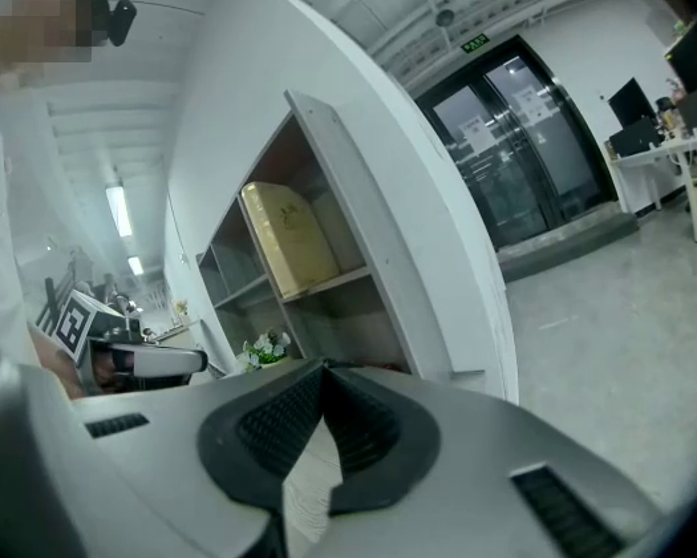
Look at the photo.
- In terms of distance to the camera, which is greater: the surface at (333, 304) or the surface at (357, 180)?
- the surface at (333, 304)
- how far away is the surface at (446, 122) from the camera in this shot
Write numbers in words.
- two hundred twenty centimetres
- how far away is the surface at (190, 362) from the camera in this shot
Write numbers in words.
- sixteen centimetres
- Is the surface at (146, 202) nearer to the camera than the surface at (404, 122), or the other way round?
- the surface at (404, 122)
- Could you estimate how far the surface at (359, 389) is from the camera? Write numbers in words.
- eight centimetres
